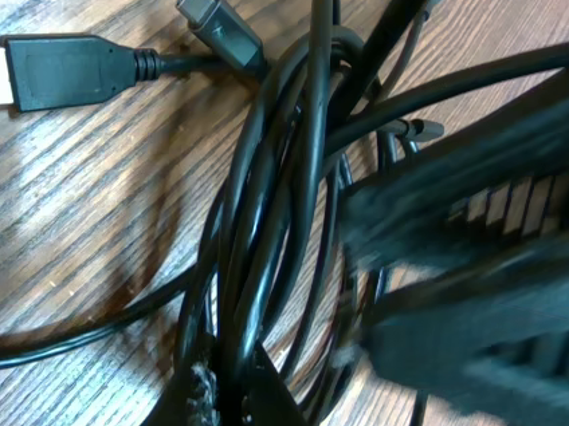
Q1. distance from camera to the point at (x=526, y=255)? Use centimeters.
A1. 6.2 centimeters

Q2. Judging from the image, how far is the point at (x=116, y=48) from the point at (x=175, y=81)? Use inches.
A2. 0.9 inches

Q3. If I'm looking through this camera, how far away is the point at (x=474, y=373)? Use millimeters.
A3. 68 millimeters

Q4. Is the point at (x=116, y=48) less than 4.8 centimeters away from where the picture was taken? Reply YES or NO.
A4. NO

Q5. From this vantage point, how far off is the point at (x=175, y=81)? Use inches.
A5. 4.8 inches

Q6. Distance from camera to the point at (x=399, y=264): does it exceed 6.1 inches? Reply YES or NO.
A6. NO

